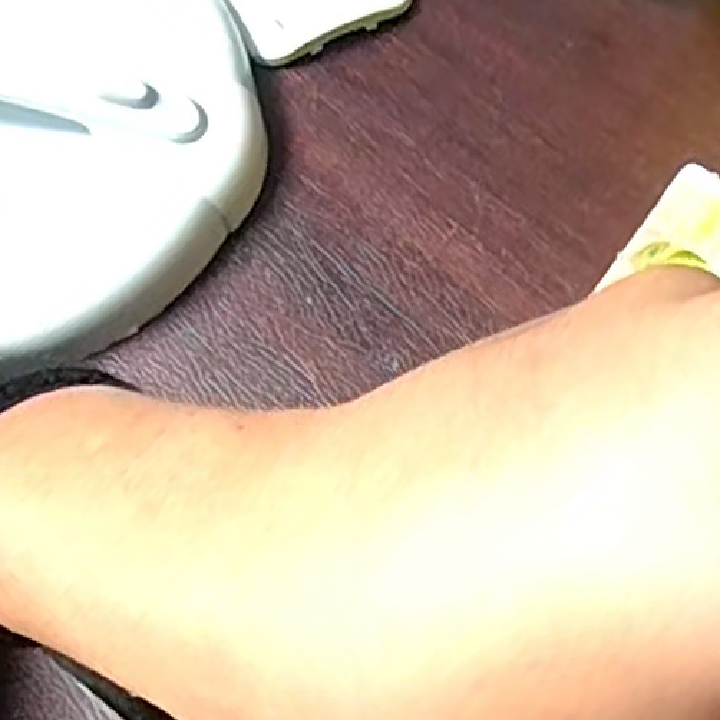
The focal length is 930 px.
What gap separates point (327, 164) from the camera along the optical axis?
0.364m

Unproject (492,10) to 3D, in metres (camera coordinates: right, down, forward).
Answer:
(0.055, -0.145, 0.384)

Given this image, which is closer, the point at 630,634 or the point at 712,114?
the point at 630,634

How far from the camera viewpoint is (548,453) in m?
0.116

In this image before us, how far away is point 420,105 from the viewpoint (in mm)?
373

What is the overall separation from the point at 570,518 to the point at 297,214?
0.262 m

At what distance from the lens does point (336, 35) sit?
37.8 centimetres

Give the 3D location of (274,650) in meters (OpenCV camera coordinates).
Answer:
(-0.012, 0.040, 0.129)

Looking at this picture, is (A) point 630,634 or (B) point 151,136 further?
(B) point 151,136

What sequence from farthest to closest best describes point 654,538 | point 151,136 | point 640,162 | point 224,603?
1. point 640,162
2. point 151,136
3. point 224,603
4. point 654,538

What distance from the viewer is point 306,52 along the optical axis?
0.376 metres

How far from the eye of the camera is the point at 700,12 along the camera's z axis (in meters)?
0.383

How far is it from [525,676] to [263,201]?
0.888 ft

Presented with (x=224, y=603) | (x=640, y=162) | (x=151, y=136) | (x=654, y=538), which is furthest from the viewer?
(x=640, y=162)

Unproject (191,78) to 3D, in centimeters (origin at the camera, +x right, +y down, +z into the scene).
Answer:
(-6.2, -10.4, 34.4)

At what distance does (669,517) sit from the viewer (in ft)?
0.346

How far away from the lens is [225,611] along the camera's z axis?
132 mm

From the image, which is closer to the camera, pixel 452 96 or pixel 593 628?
pixel 593 628

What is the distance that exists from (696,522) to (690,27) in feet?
1.096

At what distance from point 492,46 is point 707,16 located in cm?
9.1

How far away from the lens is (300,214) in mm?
358

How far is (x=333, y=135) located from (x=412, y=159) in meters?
0.033

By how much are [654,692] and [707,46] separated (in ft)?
1.098
